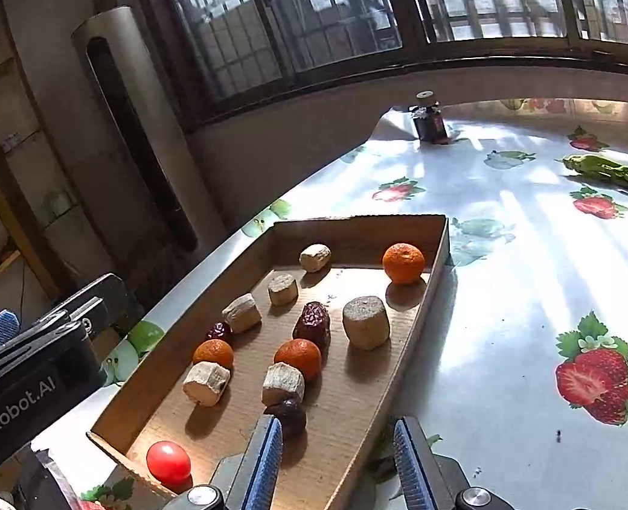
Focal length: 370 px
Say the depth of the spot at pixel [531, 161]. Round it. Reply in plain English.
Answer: Measured from the camera, the spot at pixel [531, 161] is 0.48 metres away.
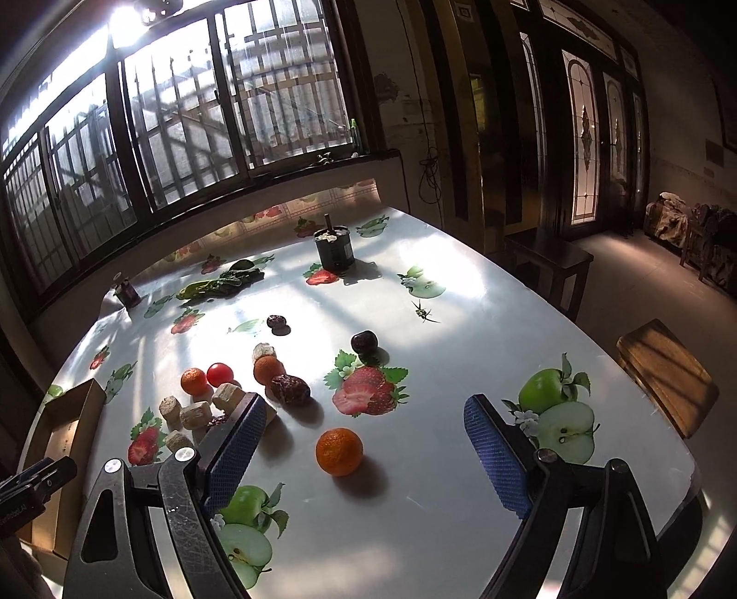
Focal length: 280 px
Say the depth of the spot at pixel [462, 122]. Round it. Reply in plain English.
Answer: Measured from the camera, the spot at pixel [462, 122] is 1.03 metres away.
